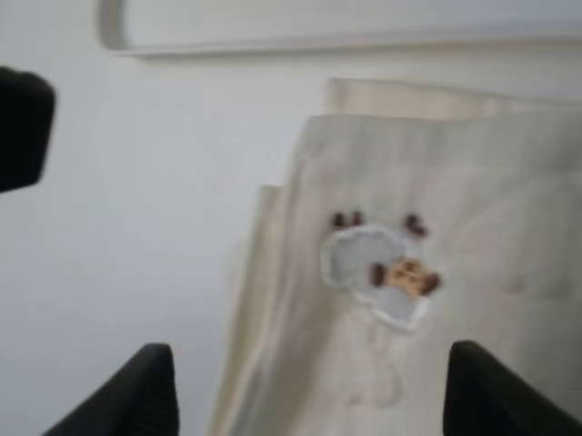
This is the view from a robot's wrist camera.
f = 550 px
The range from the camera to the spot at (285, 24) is 23.8 cm.
